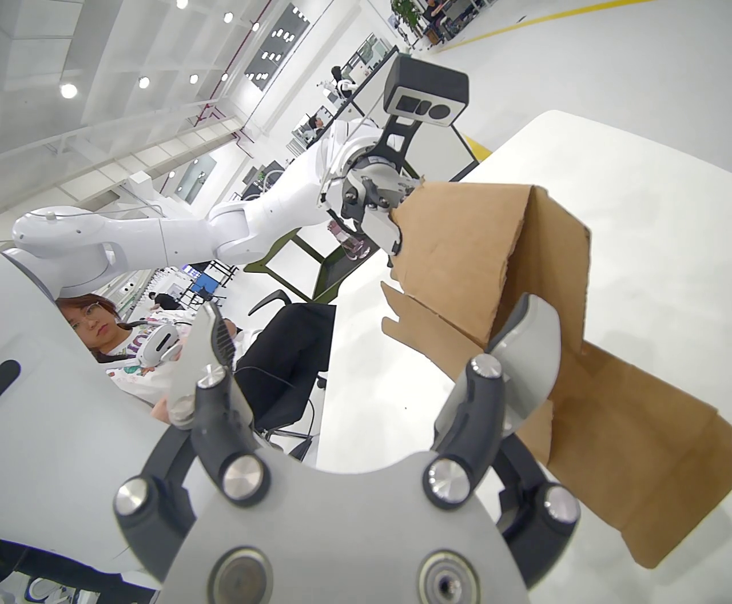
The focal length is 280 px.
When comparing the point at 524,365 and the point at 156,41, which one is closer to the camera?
the point at 524,365

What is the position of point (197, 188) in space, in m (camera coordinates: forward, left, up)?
(5.384, 3.348, 1.972)

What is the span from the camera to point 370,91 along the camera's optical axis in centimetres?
137.6

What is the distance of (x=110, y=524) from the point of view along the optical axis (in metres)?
0.31

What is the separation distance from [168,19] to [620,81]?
5800 millimetres

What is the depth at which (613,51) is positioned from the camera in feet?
3.79

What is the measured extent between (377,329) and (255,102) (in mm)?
6784

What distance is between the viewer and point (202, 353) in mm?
88

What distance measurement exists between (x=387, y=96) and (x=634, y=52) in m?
1.72

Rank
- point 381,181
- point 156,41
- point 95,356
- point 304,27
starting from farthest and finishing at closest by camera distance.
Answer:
point 304,27 > point 156,41 > point 95,356 > point 381,181

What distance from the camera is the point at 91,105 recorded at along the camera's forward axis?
3659 millimetres

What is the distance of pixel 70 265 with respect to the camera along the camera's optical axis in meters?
0.39

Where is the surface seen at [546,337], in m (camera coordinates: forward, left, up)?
(0.081, -0.056, -0.016)

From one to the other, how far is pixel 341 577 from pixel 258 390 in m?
0.89

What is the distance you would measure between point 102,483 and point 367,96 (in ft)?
5.52

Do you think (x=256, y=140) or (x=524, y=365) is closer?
(x=524, y=365)

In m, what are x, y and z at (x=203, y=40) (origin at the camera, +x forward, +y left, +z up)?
(4.522, 2.834, 4.374)

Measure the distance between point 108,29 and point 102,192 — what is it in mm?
2252

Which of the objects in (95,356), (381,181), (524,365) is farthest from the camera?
(95,356)

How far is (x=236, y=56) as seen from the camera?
520.4 centimetres

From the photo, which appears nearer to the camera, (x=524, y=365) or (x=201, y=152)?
(x=524, y=365)

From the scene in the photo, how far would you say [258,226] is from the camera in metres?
0.47

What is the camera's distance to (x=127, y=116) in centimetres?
434.2
